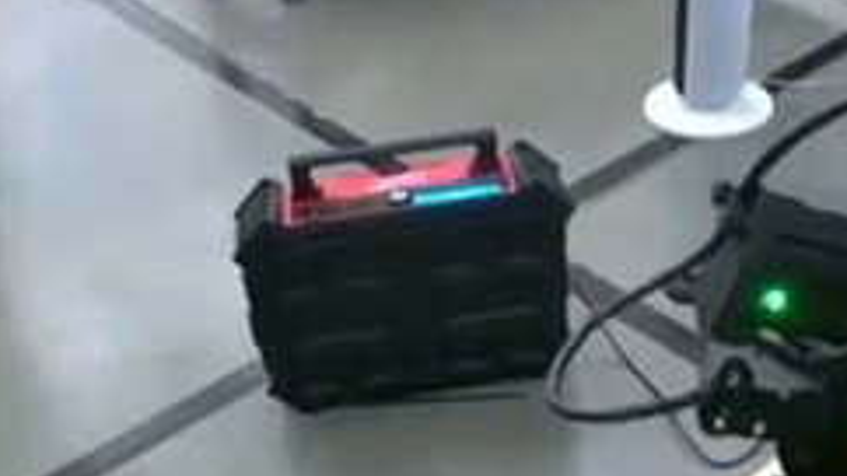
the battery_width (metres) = 0.56
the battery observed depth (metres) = 1.93
